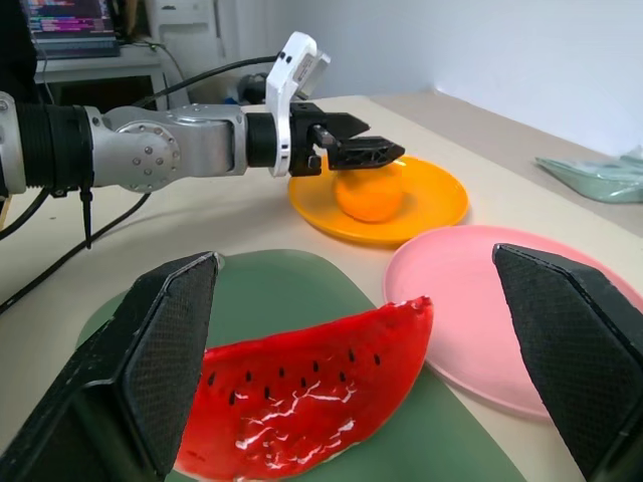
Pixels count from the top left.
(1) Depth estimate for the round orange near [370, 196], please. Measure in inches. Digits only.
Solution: 15.4
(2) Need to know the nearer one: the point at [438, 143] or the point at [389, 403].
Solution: point at [389, 403]
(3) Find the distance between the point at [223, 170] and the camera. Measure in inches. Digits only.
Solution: 13.5
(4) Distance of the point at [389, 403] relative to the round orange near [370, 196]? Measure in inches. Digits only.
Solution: 8.8
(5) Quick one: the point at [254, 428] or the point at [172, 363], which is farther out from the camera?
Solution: point at [254, 428]
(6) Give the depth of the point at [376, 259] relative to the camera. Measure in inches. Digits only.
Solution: 14.4
